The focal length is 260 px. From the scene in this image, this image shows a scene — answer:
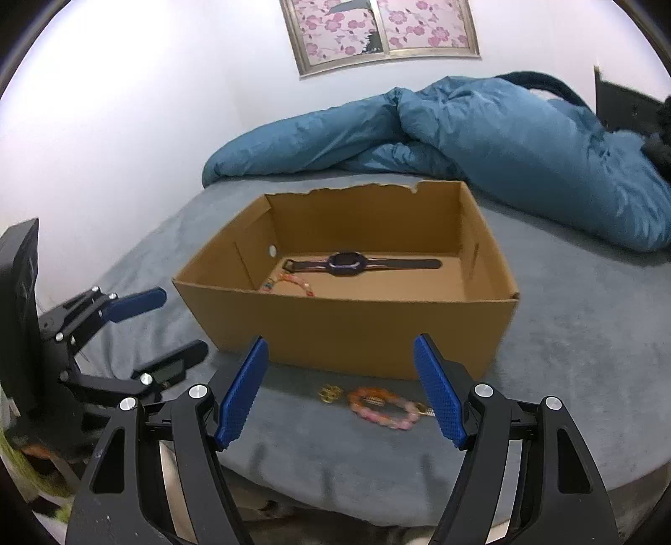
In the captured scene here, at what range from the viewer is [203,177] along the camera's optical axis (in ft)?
3.286

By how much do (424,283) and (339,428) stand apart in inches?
8.10

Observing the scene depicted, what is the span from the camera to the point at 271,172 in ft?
2.710

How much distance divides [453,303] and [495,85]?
0.576m

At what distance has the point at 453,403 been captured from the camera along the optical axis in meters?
0.071

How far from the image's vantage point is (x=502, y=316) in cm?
14.4

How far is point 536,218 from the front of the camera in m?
0.396

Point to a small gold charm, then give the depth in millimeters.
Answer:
(331, 393), 224 millimeters

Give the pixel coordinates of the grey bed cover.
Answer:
(566, 361)

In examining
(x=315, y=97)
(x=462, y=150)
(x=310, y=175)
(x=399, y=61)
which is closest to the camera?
(x=462, y=150)

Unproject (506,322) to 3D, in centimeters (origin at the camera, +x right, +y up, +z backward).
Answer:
(11.0, -3.2, -14.7)

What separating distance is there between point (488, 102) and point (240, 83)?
2203 mm

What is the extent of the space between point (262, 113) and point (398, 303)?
7.546 feet

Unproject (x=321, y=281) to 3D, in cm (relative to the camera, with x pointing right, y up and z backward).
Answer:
(-2.9, -0.9, -35.7)

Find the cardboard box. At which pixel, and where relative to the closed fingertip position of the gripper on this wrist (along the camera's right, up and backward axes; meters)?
[348, 331], offset (0.003, -0.005, -0.059)

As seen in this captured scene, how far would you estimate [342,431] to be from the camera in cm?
19.3

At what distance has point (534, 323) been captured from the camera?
0.236m

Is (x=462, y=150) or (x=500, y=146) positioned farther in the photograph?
(x=462, y=150)

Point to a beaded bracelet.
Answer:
(384, 409)

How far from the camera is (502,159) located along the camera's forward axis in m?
0.361

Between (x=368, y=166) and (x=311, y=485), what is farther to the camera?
(x=368, y=166)
